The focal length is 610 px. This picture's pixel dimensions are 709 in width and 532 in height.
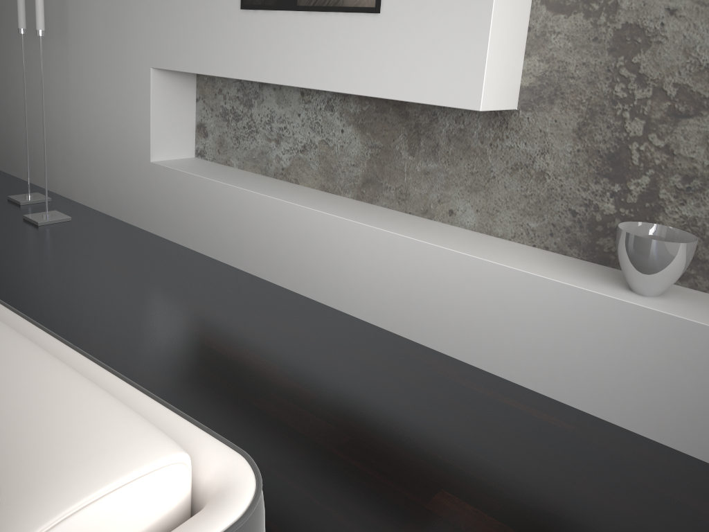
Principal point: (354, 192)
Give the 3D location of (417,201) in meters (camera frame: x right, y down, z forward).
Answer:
(0.26, 0.03, 2.51)

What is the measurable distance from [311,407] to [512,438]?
58 centimetres

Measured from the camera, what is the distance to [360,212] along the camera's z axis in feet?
8.25

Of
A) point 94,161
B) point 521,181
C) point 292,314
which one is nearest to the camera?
point 521,181

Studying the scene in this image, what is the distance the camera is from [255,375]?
76.6 inches

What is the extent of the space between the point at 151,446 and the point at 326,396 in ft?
4.65

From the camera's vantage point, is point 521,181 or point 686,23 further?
point 521,181

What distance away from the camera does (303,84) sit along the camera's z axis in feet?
8.03

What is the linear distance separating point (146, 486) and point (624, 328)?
1.62m

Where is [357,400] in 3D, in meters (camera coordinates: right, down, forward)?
(0.01, 0.63, 1.85)

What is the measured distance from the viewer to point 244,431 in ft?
5.43

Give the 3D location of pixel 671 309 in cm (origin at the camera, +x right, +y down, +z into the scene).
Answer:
(90, 33, 173)

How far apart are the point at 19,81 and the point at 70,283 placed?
2.14 m

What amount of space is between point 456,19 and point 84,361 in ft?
5.35

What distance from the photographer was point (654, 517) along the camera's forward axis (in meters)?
1.46

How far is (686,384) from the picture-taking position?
5.55 ft

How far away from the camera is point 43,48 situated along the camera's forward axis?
3.77m

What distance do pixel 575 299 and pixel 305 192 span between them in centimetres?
133

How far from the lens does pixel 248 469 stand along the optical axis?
0.54 metres

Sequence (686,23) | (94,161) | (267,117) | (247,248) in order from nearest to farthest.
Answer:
(686,23), (247,248), (267,117), (94,161)

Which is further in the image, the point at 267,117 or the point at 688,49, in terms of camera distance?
the point at 267,117

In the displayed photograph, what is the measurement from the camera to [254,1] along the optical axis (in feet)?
8.38

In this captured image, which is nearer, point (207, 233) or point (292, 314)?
point (292, 314)
